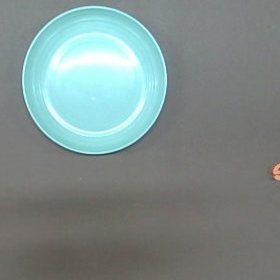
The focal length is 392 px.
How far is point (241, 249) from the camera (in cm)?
60.2
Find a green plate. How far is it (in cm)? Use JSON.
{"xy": [96, 81], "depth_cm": 54.7}
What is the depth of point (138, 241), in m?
0.596
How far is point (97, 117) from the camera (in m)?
0.556
